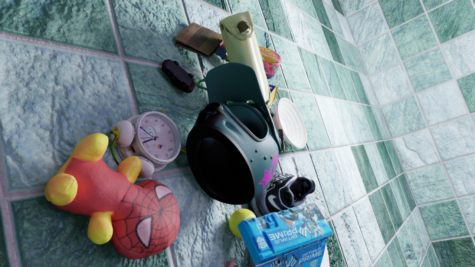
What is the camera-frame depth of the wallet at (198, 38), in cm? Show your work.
Edge pixels: (181, 32), (218, 47)
Actual size across the line of sight ≈ 10.4 cm
Apparent size = √((218 - 181)² + (47 - 32)²) = 40 px
Focal length ≈ 340 px
Distance from the camera = focal length × actual size / apparent size = 340 × 10.4 / 40 = 88.4 cm
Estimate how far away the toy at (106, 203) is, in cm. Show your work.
Edge pixels: (68, 157), (168, 247)
Actual size across the line of sight ≈ 20.9 cm
Apparent size = √((168 - 68)² + (247 - 157)²) = 135 px
Distance from the camera = focal length × actual size / apparent size = 340 × 20.9 / 135 = 52.6 cm
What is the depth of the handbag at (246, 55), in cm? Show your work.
Edge pixels: (241, 12), (268, 108)
Actual size across the line of sight ≈ 24.5 cm
Apparent size = √((268 - 241)² + (108 - 12)²) = 100 px
Distance from the camera = focal length × actual size / apparent size = 340 × 24.5 / 100 = 83.3 cm
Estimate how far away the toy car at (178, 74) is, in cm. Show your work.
Edge pixels: (162, 62), (193, 89)
Actual size across the line of sight ≈ 9.5 cm
Apparent size = √((193 - 162)² + (89 - 62)²) = 41 px
Distance from the camera = focal length × actual size / apparent size = 340 × 9.5 / 41 = 78.8 cm
